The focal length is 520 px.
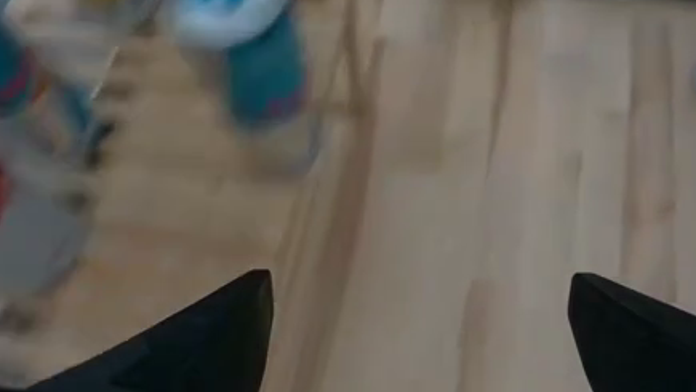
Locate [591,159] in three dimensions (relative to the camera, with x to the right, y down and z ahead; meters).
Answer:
(0.244, -0.037, 0.504)

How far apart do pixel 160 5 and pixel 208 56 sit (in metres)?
0.21

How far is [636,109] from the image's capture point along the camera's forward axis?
0.52 metres

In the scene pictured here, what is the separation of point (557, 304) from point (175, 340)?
440mm

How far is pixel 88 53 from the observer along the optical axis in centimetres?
38.3

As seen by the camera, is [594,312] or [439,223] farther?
[439,223]

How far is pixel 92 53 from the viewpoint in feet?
1.25

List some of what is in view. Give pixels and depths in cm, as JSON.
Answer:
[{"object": "boards", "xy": [560, 175], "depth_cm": 49.9}]

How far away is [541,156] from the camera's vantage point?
50.9cm

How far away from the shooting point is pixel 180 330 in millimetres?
79

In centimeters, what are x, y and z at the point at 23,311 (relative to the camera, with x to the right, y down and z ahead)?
(-19.5, 7.0, 32.3)

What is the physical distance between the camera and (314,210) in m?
0.51

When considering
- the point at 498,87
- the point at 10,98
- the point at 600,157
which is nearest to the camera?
the point at 10,98

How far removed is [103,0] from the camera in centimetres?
35.7

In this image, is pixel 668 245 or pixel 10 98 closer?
pixel 10 98

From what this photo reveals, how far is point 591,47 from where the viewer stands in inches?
21.84

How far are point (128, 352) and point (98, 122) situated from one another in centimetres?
31.7

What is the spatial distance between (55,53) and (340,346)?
31.4 centimetres
